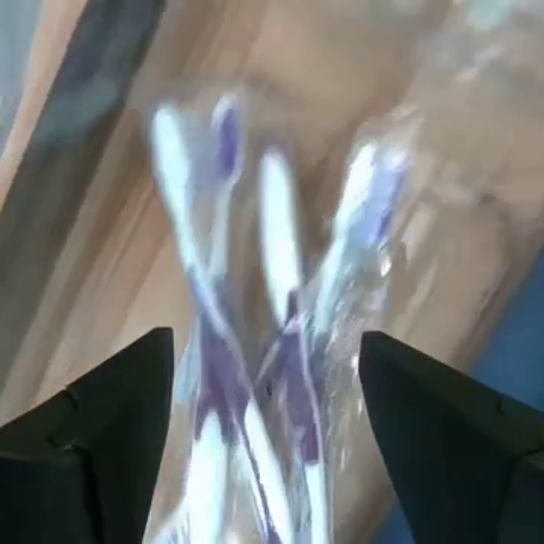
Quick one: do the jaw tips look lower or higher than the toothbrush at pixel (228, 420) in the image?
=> Higher.
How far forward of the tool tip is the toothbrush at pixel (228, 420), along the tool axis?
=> About 5.2 cm.
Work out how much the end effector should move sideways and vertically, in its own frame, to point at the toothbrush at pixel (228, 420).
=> 1.0 cm left, 5.4 cm down.
